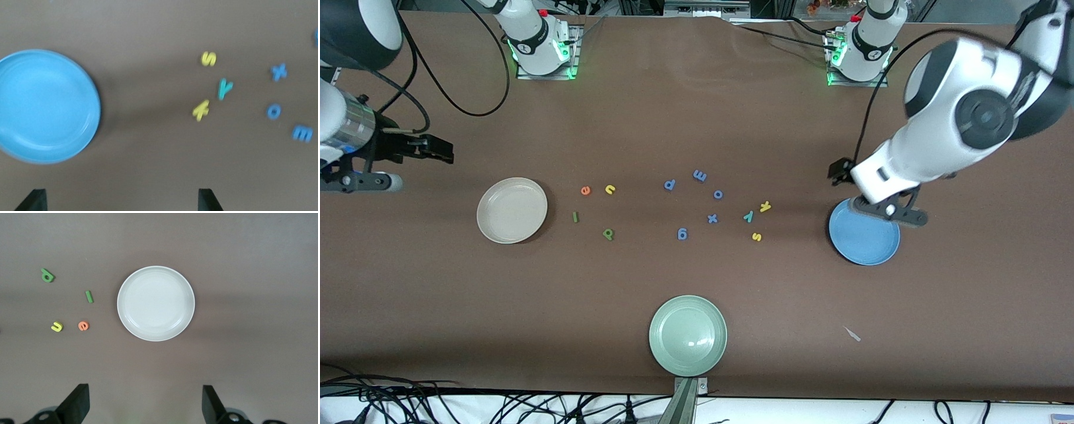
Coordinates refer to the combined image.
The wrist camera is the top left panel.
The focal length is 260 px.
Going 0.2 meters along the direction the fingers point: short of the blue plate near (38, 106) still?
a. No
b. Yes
b
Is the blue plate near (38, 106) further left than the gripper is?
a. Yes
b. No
a
